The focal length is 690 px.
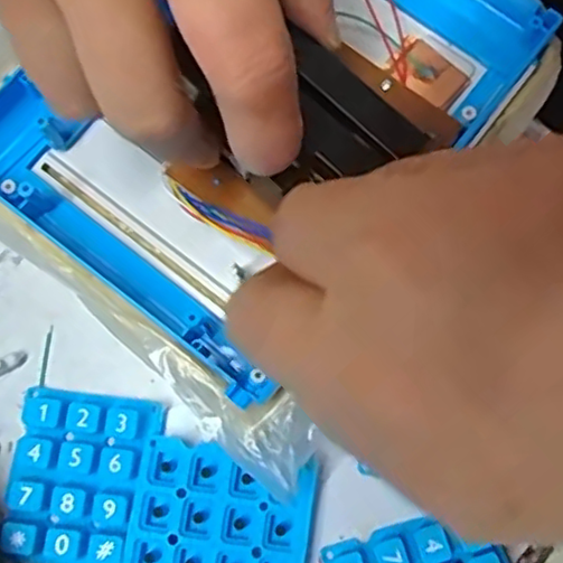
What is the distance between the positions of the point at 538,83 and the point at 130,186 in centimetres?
14.2

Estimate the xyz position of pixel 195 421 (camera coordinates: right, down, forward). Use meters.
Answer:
(-0.031, 0.050, 0.249)

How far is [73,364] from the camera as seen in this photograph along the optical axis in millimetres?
256

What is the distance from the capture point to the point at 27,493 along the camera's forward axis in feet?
0.78

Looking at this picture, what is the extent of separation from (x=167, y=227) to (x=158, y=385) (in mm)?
58

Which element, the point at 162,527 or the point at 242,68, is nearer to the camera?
the point at 242,68

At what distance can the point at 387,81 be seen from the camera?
23.2 cm

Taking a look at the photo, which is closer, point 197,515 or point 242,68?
point 242,68

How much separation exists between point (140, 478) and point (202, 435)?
0.03 metres

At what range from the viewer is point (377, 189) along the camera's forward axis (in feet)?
0.42

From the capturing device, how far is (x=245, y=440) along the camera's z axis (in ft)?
0.71

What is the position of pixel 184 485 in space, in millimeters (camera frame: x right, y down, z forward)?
(-33, 69, 236)

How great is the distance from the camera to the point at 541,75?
0.758ft

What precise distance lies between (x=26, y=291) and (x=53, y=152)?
55 millimetres

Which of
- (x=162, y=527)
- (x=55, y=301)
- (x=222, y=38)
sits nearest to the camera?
(x=222, y=38)

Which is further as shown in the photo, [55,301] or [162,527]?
[55,301]

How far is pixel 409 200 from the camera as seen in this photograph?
0.12 metres

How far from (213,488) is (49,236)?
0.330 feet

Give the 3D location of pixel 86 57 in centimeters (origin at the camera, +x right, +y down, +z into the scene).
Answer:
(-4.4, -5.0, 15.8)

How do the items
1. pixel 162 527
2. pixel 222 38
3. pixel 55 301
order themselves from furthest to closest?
pixel 55 301 > pixel 162 527 > pixel 222 38

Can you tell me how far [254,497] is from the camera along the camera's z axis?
0.23m

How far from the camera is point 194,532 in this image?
232 millimetres
